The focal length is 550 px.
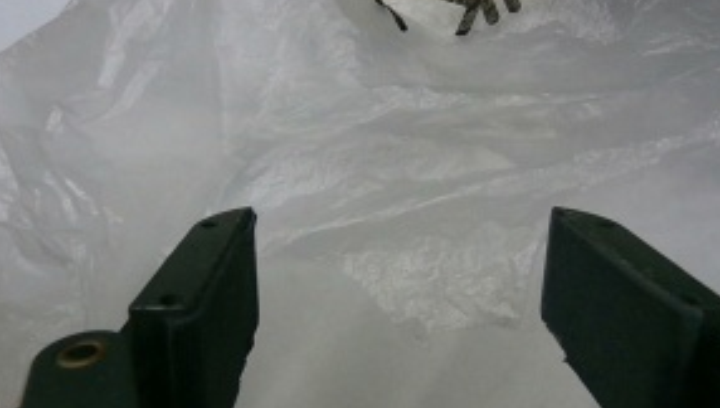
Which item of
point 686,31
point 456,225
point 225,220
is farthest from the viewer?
point 686,31

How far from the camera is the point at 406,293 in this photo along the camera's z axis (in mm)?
189

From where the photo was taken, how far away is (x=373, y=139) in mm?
227

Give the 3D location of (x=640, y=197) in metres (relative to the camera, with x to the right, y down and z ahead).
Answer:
(0.101, -0.002, 0.196)

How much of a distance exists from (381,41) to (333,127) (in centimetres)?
5.5

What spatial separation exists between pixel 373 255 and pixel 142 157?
116 mm

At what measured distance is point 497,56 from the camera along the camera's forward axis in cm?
24.1

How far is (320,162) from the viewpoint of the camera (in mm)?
224

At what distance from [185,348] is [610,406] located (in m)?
0.064

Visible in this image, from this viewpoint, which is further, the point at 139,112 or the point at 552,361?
the point at 139,112

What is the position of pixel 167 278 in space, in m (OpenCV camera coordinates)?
(-0.027, 0.011, 0.077)

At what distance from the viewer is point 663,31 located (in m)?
0.236

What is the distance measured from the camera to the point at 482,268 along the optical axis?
0.623 feet

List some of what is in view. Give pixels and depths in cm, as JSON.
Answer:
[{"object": "bag", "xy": [353, 119], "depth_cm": 23.5}]

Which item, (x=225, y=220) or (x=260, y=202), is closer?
(x=225, y=220)

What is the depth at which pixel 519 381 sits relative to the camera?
0.168 m

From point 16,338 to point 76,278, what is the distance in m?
0.029

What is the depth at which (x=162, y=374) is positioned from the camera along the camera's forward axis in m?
0.069
